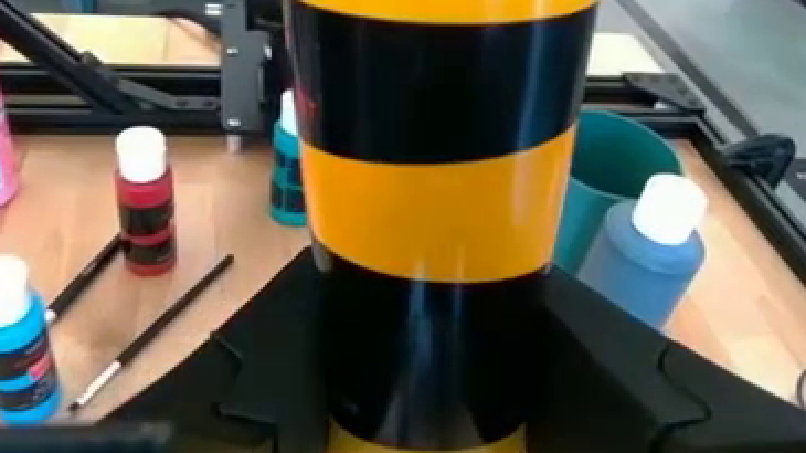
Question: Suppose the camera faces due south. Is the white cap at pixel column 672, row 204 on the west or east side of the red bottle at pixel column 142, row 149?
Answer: West

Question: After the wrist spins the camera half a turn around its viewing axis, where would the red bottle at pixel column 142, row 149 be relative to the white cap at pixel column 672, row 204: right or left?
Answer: Right

